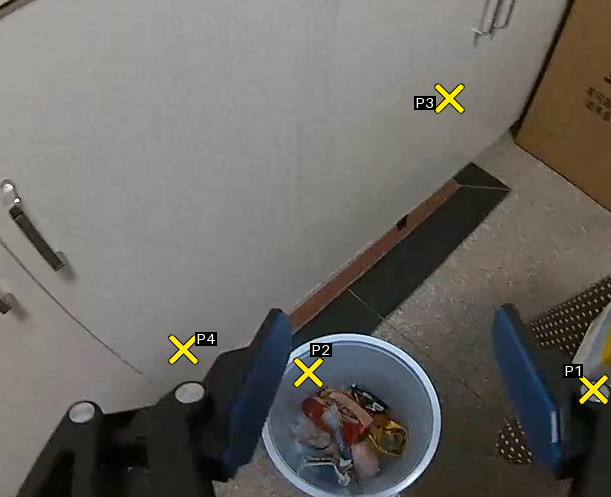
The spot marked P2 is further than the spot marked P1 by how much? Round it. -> My estimate is 56 cm.
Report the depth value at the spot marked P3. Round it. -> Looks like 66 cm.
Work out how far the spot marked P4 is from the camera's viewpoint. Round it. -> Maybe 58 cm.
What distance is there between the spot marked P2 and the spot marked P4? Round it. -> roughly 20 cm
